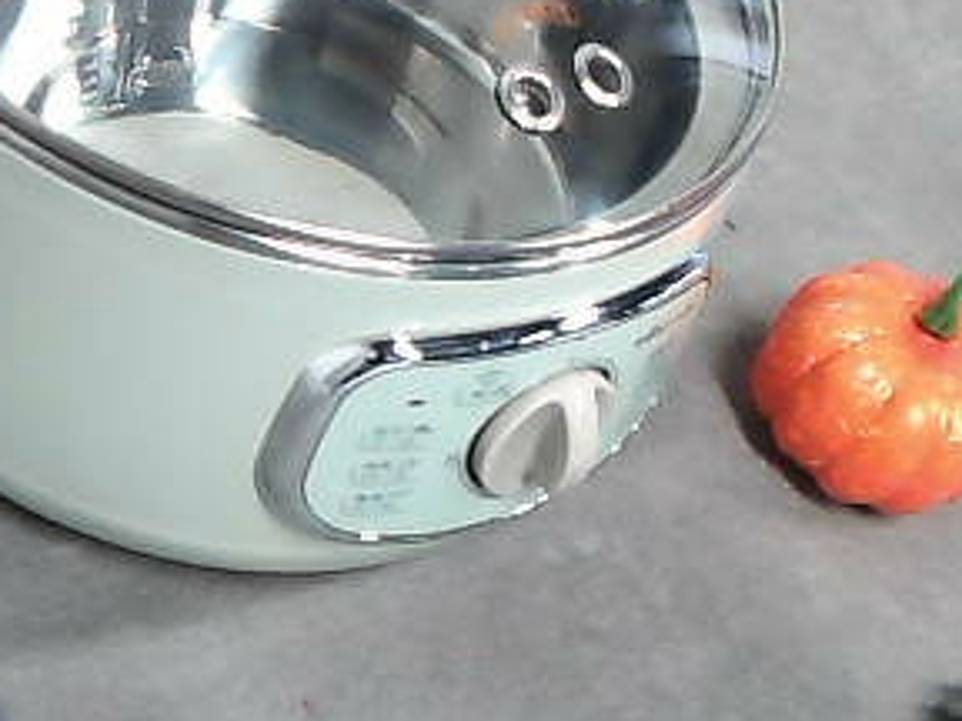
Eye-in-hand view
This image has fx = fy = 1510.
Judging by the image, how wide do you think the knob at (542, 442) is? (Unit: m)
0.035m wide.
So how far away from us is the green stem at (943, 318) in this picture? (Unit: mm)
Estimated at 477mm.
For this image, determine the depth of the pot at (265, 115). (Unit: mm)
Depth: 499mm.
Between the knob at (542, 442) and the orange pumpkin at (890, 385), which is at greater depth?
The orange pumpkin, by depth.
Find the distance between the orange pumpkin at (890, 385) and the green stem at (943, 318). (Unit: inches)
Estimated: 1.3in.
